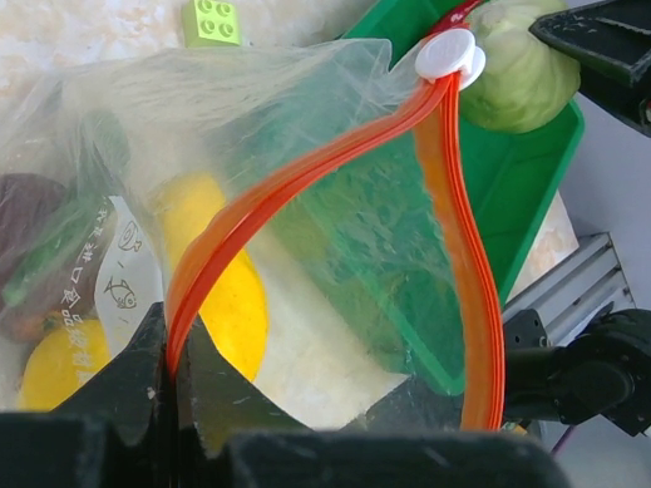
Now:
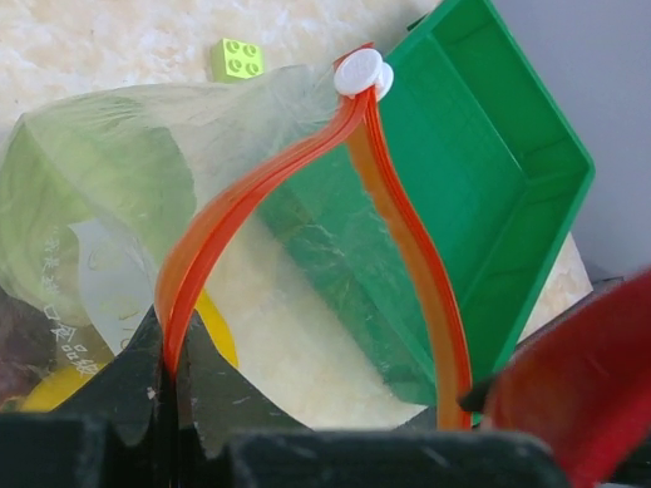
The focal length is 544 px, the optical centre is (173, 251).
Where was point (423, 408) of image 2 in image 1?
[406, 377]
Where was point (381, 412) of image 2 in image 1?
[366, 383]
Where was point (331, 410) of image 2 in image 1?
[315, 385]
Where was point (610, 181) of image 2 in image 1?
[599, 134]
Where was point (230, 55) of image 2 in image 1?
[202, 16]
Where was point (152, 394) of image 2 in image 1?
on the gripper
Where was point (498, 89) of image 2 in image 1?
hidden
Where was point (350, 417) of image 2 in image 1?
[334, 389]
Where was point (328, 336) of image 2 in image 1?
[310, 309]
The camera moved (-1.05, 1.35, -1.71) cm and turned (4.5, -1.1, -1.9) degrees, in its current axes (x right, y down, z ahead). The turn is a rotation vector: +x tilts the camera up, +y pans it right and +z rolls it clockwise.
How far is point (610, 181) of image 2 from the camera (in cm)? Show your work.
In image 1: (599, 134)
Lens distortion: too large to triangulate
Depth ≈ 64.6 cm
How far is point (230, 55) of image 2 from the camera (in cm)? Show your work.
In image 1: (202, 16)
Lens distortion: small
Corrected for the turn = (202, 16) rotated by (-4.5, 1.1, 1.9) degrees = (218, 66)
Disparity in x = 218 - 230 = -12 px
Pixels from centre = 218 - 173 = 45 px
Depth = (focal length · move right - pixels from centre · move ahead) / disparity = (544 · (-1.05) - 45 · (-1.71)) / (-12) = (-571.2 - (-76.95)) / (-12) = -494.25 / (-12) = 41.2 cm
